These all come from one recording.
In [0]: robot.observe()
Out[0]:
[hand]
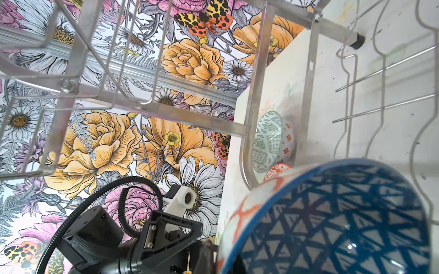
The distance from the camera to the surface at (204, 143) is 31.8 inches.
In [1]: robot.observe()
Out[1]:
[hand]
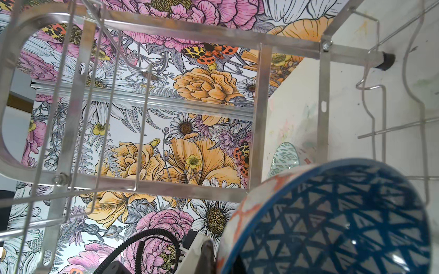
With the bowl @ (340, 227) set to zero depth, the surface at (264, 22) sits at 9.9 inches.
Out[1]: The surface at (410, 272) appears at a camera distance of 3.5 inches.
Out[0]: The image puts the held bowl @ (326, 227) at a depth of 4.5 inches.
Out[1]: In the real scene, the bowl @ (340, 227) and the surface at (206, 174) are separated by 26.5 inches, point to point.
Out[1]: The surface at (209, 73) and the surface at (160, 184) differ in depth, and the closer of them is the surface at (160, 184).
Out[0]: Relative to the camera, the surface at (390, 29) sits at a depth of 8.9 inches.
